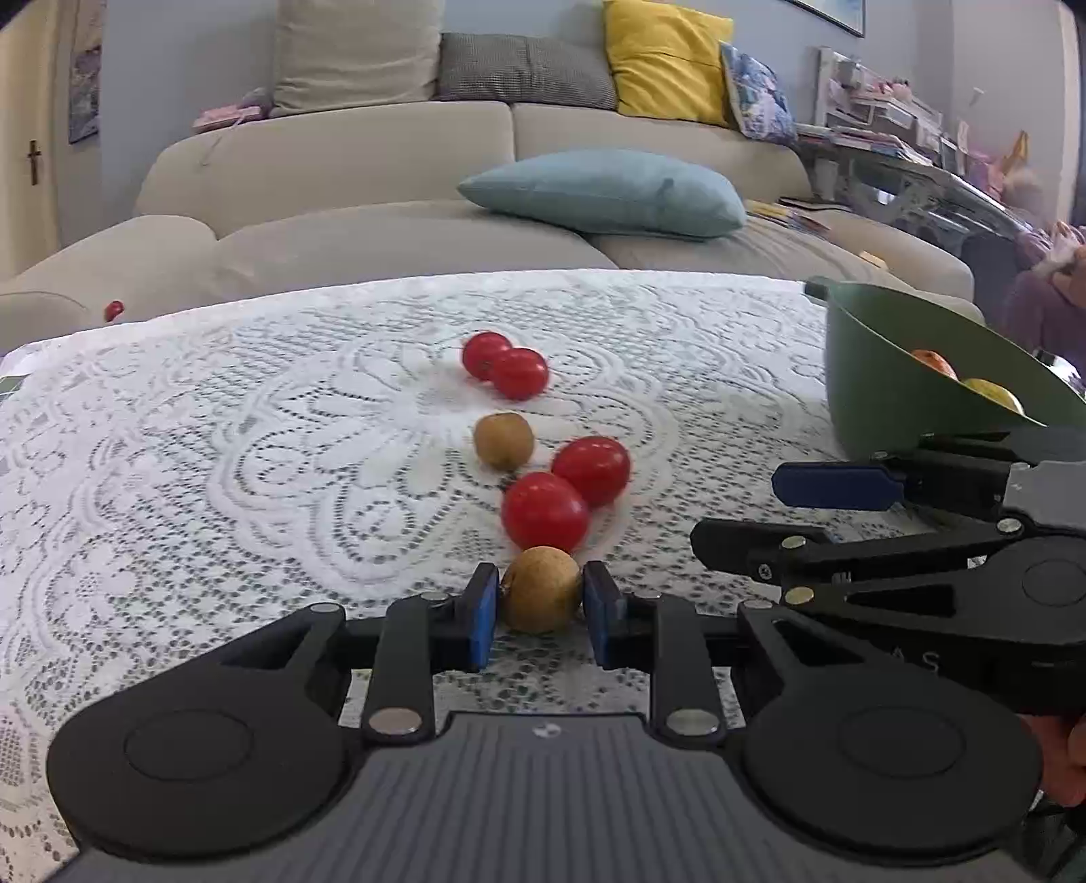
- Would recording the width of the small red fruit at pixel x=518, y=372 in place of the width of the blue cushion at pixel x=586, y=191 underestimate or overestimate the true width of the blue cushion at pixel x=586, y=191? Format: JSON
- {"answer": "underestimate"}
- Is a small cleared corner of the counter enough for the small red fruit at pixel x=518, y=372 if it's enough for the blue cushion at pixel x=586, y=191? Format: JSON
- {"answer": "yes"}
